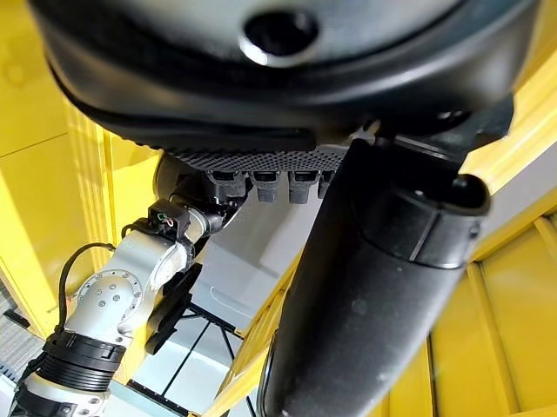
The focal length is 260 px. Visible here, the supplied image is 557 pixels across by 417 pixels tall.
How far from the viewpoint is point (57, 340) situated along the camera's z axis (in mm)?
244

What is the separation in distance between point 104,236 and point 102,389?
0.851ft

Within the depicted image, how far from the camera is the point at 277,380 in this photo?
8.7cm

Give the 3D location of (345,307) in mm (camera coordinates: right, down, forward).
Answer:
(13, 21, 64)

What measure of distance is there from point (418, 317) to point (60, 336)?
0.32 metres

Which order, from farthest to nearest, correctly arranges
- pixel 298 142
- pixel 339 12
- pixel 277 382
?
pixel 277 382 → pixel 298 142 → pixel 339 12

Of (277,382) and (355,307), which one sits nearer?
(355,307)

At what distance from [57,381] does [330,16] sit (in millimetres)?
338

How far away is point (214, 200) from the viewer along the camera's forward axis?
0.34 m

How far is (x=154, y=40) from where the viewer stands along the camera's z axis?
0.142ft

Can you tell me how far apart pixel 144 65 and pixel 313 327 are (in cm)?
6.8

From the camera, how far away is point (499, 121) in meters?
0.05

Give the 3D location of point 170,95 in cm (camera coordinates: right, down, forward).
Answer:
(-2.3, -2.4, 4.9)

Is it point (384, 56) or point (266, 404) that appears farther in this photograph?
point (266, 404)

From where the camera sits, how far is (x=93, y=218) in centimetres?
41.5

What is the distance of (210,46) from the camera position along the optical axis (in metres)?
0.04

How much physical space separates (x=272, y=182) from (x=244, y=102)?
2.58 inches

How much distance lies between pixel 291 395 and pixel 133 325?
0.802 ft

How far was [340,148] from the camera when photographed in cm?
7.5

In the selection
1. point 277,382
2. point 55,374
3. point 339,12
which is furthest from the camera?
point 55,374

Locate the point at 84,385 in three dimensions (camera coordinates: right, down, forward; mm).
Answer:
(-189, 148, 240)

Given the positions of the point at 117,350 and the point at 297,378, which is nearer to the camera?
the point at 297,378

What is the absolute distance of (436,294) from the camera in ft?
0.20
